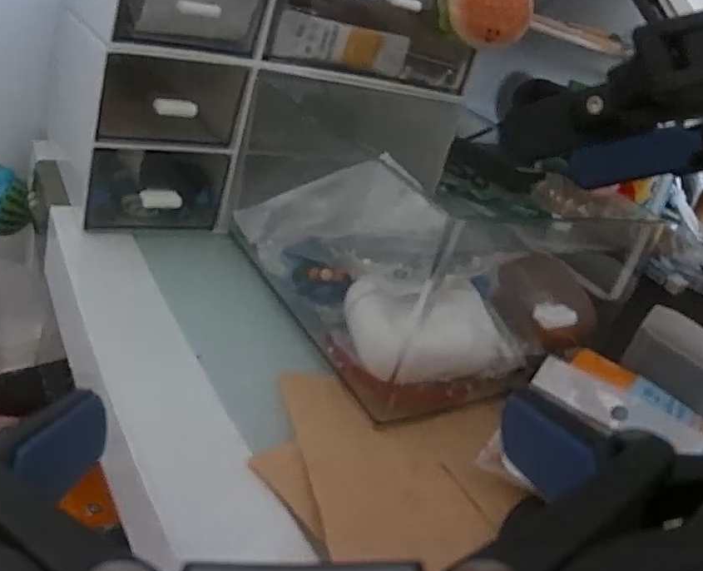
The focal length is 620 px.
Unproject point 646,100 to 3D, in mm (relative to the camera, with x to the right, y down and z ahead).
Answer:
(82, -49, 148)

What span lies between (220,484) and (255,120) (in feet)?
0.626

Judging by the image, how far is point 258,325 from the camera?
0.866ft

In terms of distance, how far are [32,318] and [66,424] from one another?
0.306 m

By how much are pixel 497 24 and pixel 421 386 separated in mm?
209

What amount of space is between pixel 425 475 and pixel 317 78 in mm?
205

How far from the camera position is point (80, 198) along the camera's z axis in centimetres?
28.3

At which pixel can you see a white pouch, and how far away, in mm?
(420, 328), 203 mm

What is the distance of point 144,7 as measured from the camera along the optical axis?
23.8 centimetres

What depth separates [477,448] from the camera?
0.225 m

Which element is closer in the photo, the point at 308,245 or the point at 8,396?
the point at 308,245

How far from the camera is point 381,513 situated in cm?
18.3

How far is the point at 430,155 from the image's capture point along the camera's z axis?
37.8 centimetres

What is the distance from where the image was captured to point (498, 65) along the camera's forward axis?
0.580 meters

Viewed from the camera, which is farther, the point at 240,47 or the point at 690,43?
the point at 240,47

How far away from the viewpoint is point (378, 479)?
0.197 m

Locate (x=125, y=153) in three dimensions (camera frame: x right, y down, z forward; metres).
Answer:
(-0.106, -0.062, 0.270)

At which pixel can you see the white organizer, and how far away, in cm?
[256,62], 28.3 cm

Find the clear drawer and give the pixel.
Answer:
[439, 261]
